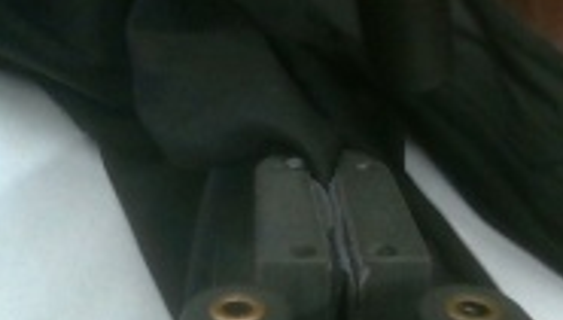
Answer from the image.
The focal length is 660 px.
Is the spot at pixel (427, 77) less than 400 mm out from the lens? Yes or no? Yes
Is the spot at pixel (451, 300) less than 47 mm out from the lens? Yes or no? No
Is the spot at pixel (83, 196) less than 300 mm out from the lens? Yes or no? Yes
